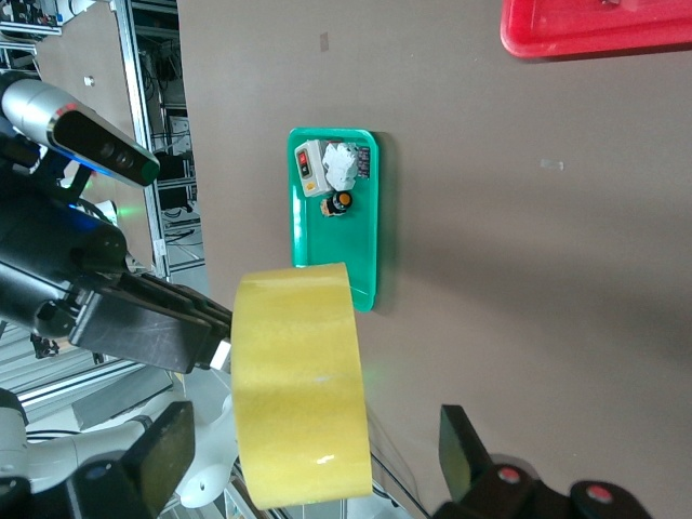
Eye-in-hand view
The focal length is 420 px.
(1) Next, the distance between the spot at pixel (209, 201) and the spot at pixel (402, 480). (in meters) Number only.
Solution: 0.98
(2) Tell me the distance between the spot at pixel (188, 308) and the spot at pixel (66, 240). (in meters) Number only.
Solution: 0.07
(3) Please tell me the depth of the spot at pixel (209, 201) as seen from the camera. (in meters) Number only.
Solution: 1.34
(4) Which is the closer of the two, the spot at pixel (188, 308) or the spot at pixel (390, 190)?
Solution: spot at pixel (188, 308)
